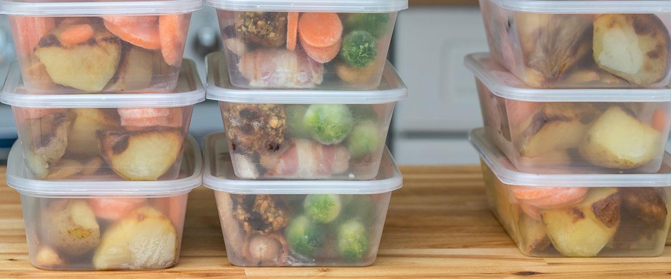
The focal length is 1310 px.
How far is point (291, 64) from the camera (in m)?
0.817
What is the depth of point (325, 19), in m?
0.811
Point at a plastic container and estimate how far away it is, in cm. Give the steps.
Location: (304, 128)
Edge pixels: (223, 123), (386, 133)
Apparent size = sqrt((386 - 223)**2 + (133 - 123)**2) = 163 px
Real size ~ 10.3 cm
Depth = focal length * real size / apparent size = 1310 * 10.3 / 163 = 82.8 cm
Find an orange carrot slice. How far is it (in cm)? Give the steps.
Location: (115, 207)
Edge pixels: (91, 208), (146, 203)
Apparent size = sqrt((146 - 91)**2 + (208 - 203)**2) = 55 px
Real size ~ 3.4 cm
Depth = focal length * real size / apparent size = 1310 * 3.4 / 55 = 81.0 cm
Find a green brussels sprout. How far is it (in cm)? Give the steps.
Location: (329, 123)
Edge pixels: (303, 119), (353, 125)
Apparent size = sqrt((353 - 303)**2 + (125 - 119)**2) = 50 px
Real size ~ 3.1 cm
Depth = focal length * real size / apparent size = 1310 * 3.1 / 50 = 81.2 cm
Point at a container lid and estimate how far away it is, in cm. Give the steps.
Location: (299, 96)
Edge pixels: (208, 84), (406, 94)
Apparent size = sqrt((406 - 208)**2 + (94 - 84)**2) = 198 px
Real size ~ 12.4 cm
Depth = focal length * real size / apparent size = 1310 * 12.4 / 198 = 82.0 cm
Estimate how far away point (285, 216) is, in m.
0.833
